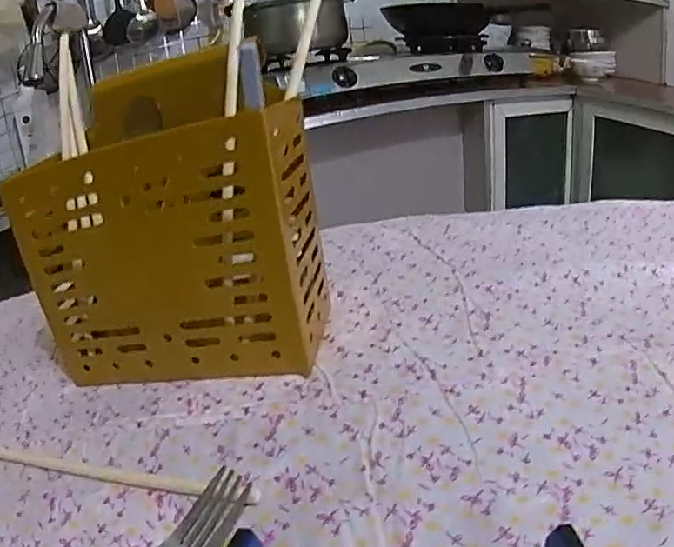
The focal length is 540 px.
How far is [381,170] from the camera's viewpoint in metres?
1.21

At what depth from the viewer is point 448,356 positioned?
10.04 inches

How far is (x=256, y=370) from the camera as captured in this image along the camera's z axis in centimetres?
26.6

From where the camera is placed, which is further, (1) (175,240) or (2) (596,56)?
(2) (596,56)

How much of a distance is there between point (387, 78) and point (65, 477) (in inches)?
42.51

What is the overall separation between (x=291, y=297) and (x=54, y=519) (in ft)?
0.49

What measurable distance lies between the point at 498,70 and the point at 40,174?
4.093 ft

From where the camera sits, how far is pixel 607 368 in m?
0.23

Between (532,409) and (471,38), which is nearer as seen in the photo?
(532,409)

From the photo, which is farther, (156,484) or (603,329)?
(603,329)

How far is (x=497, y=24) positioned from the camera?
5.373 ft

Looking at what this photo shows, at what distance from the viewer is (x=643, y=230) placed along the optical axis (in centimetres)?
37.1

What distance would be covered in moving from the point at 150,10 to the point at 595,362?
134.8 cm

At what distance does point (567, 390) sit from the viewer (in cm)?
21.8

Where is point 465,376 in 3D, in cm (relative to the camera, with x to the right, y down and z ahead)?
(5.9, 4.6, 23.8)

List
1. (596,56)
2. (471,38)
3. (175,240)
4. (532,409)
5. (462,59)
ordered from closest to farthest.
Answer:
(532,409), (175,240), (462,59), (471,38), (596,56)

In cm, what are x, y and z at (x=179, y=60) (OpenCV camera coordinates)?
(-9.1, -12.5, 28.1)

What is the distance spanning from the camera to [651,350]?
23.3cm

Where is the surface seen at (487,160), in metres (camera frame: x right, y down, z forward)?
(0.357, -0.288, 1.263)

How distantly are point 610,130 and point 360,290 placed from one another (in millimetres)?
1227

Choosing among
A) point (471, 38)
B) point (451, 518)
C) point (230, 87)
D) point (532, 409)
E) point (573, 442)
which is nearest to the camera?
point (451, 518)

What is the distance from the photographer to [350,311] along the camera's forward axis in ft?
1.01

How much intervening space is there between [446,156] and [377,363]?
1.10 metres
